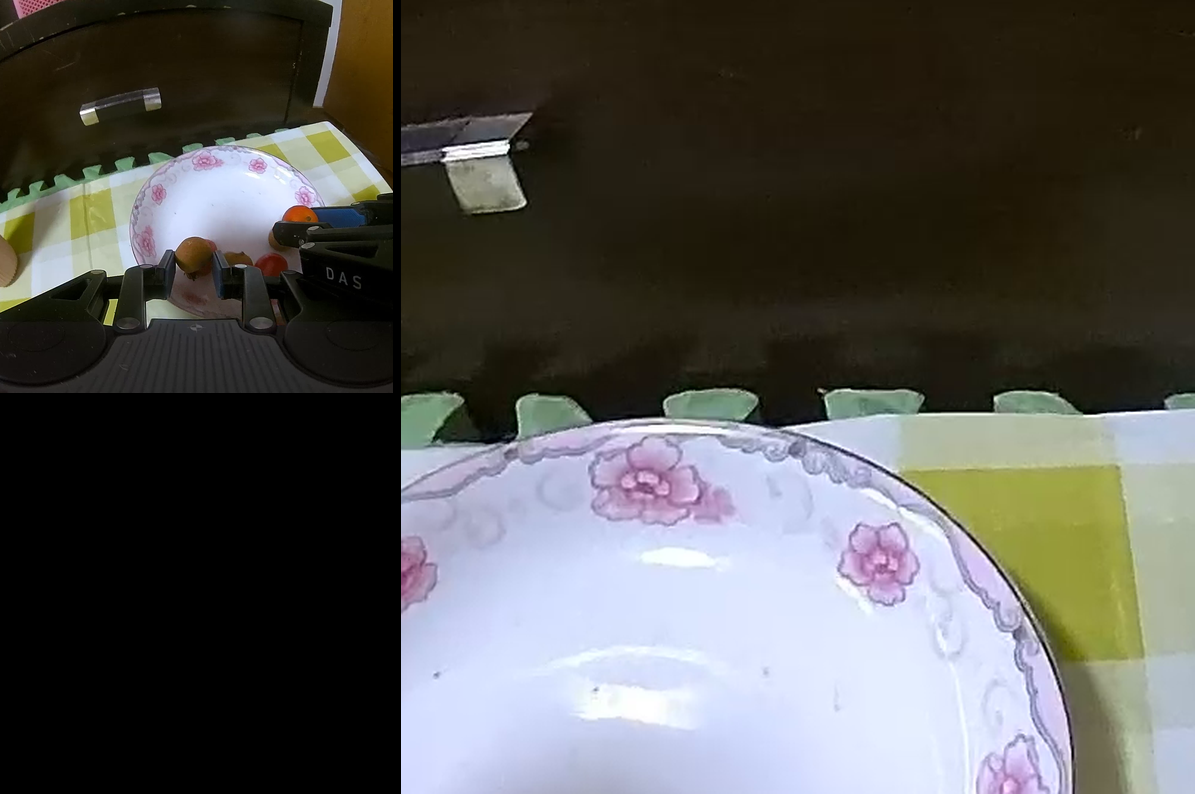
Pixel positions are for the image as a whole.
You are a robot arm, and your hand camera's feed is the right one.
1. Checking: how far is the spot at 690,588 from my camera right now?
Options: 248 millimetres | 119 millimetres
248 millimetres
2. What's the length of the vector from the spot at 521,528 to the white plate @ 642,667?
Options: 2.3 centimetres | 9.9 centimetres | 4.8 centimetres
4.8 centimetres
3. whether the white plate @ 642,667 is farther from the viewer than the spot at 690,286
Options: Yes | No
No
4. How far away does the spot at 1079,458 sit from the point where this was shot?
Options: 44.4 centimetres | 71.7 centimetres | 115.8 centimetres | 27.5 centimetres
27.5 centimetres
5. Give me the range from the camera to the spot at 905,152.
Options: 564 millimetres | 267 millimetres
267 millimetres
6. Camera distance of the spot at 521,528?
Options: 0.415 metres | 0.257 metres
0.257 metres
